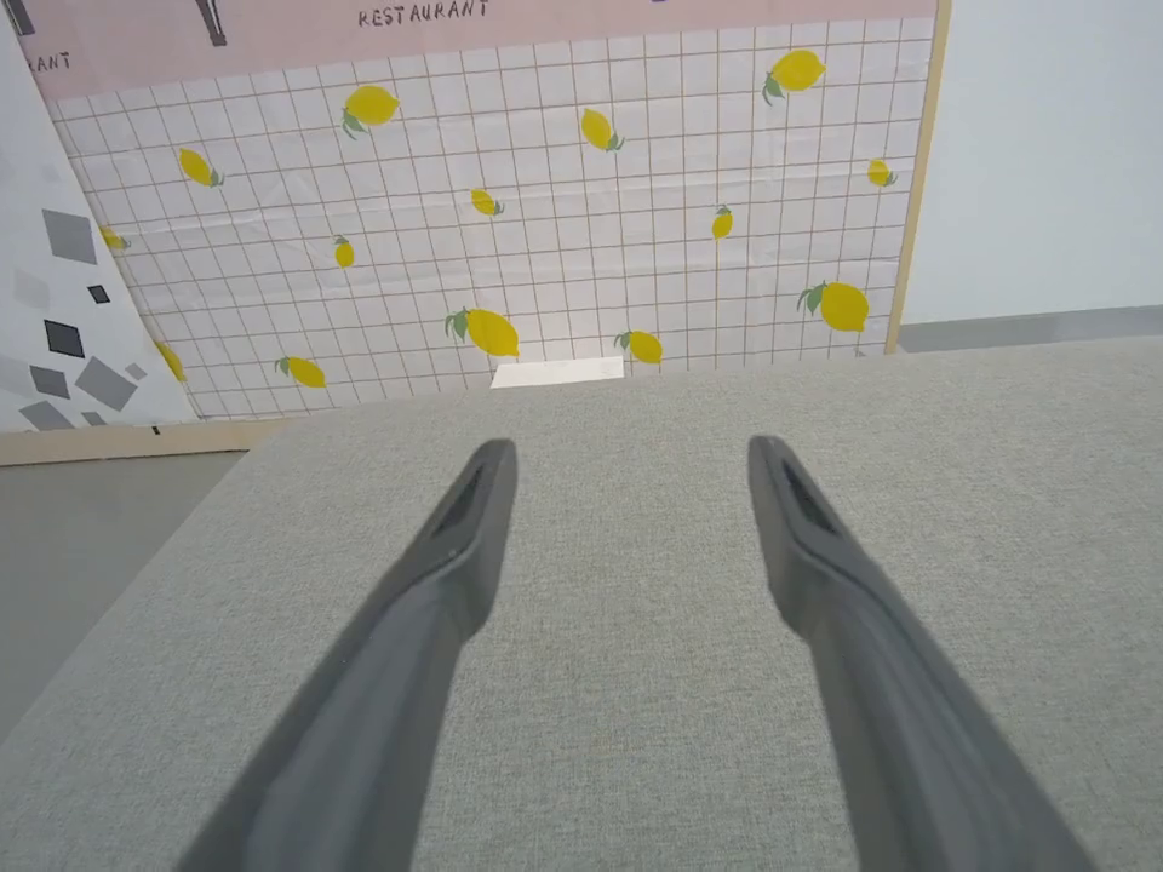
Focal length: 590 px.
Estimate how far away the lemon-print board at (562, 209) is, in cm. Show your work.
True size ≈ 126.9 cm
Opposite edges: (92, 209), (911, 209)
Size in the image = 911 − 92 = 819 px
Distance = focal length × true size ÷ size in the image = 590 × 126.9 ÷ 819 = 91.4 cm
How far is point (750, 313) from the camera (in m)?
0.990
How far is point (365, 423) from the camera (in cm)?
48.8
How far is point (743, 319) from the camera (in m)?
0.994
